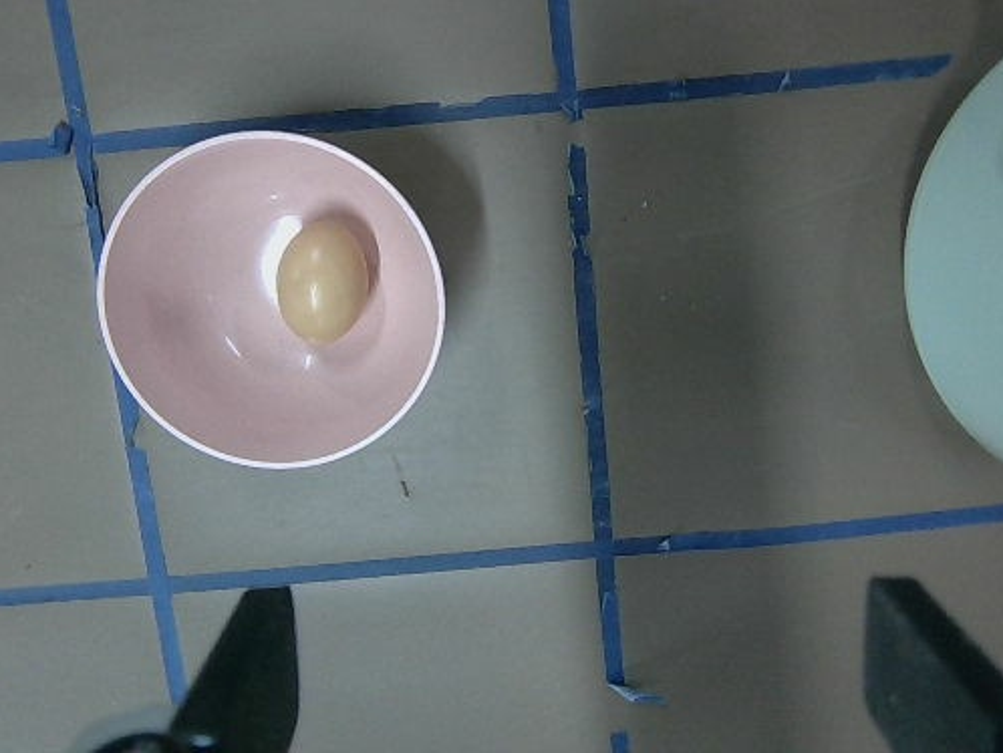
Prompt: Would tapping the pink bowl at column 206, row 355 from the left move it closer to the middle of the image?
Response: Yes

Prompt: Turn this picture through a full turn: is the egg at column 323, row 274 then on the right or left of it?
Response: Left

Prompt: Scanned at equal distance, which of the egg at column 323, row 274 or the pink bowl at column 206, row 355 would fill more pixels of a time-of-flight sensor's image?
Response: The pink bowl

